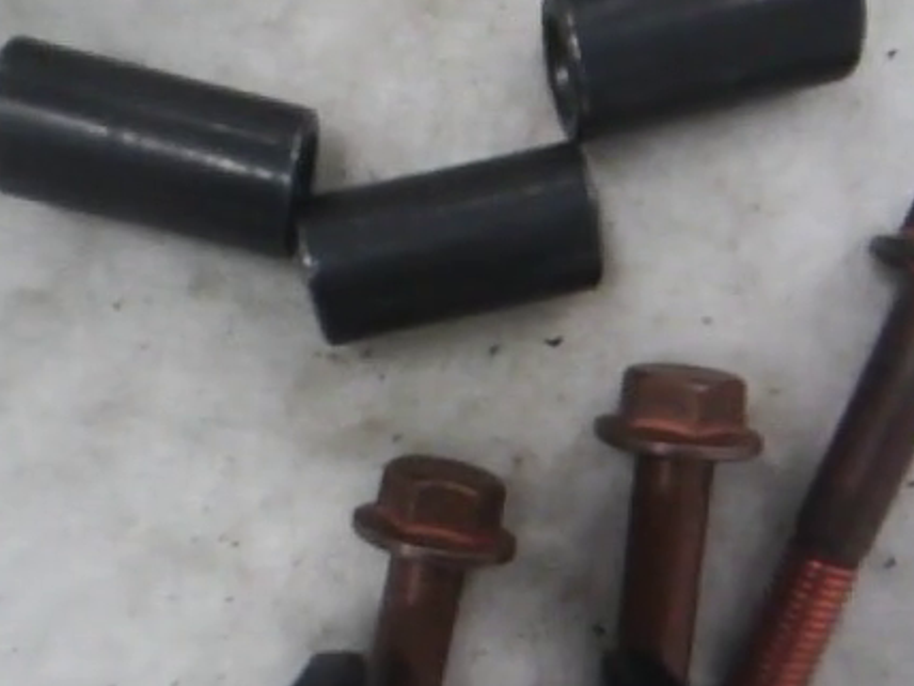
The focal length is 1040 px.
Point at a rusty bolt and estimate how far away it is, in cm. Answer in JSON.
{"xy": [682, 413], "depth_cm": 12.2}
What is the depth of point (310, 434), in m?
0.134
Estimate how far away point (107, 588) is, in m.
0.134
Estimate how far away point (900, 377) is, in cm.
12.8
